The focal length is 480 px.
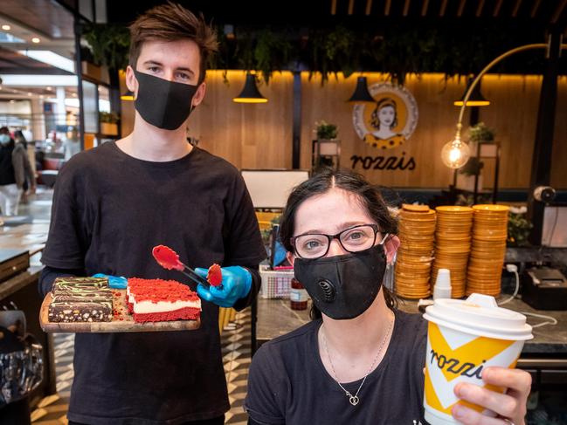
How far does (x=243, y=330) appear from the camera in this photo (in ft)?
17.0

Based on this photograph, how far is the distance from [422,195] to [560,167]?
2.97 meters

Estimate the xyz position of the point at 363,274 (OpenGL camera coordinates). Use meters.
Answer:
(0.20, -0.16, -1.21)

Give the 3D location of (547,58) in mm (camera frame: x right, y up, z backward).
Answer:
(1874, 1092, -3395)

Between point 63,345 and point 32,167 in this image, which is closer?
point 63,345

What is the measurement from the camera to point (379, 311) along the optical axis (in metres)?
1.31

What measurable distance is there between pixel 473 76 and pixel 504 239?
5.77 m

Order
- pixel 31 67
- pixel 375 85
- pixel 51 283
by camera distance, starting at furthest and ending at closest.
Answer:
1. pixel 375 85
2. pixel 31 67
3. pixel 51 283

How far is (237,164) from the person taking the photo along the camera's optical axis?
9117mm

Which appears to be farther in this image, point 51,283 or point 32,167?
point 32,167

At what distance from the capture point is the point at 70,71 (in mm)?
7391

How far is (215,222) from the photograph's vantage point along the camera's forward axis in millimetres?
1699

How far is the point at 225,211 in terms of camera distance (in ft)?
5.77

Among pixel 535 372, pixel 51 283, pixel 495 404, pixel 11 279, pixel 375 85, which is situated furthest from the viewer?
pixel 375 85

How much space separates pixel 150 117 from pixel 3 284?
6.88 feet

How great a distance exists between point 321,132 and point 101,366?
5506 mm

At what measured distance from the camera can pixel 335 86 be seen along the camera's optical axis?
8.83 metres

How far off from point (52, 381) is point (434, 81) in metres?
7.77

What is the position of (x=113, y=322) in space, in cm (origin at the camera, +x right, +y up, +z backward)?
(-55, -35, -154)

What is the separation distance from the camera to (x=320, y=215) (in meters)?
1.29

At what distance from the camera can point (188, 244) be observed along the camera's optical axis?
166 centimetres

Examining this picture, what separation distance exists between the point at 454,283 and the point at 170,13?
2120 millimetres

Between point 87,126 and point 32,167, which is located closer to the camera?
point 87,126
